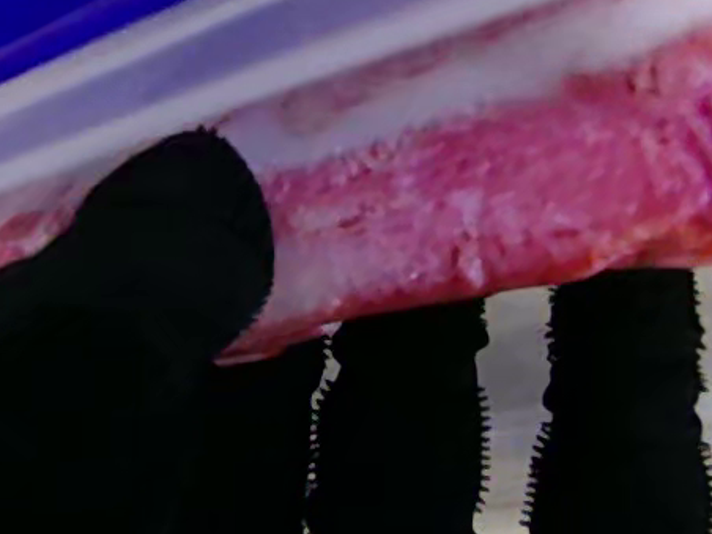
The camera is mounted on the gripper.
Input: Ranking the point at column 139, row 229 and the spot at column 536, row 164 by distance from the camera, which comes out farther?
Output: the spot at column 536, row 164
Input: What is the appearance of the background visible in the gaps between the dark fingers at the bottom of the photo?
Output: The background there is a blurred, pale greyish surface.
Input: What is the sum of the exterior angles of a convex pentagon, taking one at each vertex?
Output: The exterior angles of a convex pentagon sum to 360 degrees.
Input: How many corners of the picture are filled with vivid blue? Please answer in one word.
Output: One
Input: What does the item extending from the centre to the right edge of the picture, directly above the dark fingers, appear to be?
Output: Pink, meat-like material with pale streaks
